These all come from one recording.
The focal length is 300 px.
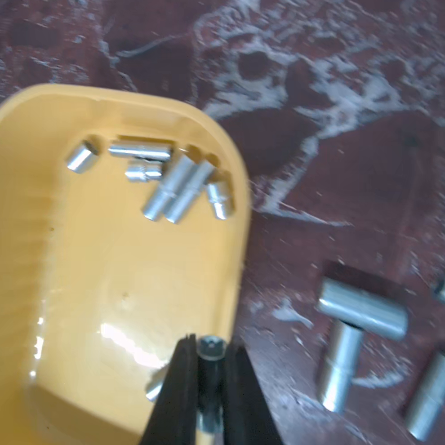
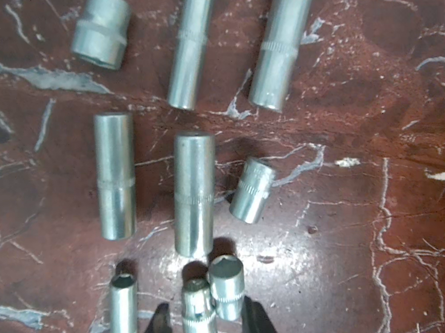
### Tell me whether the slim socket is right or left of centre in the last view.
left

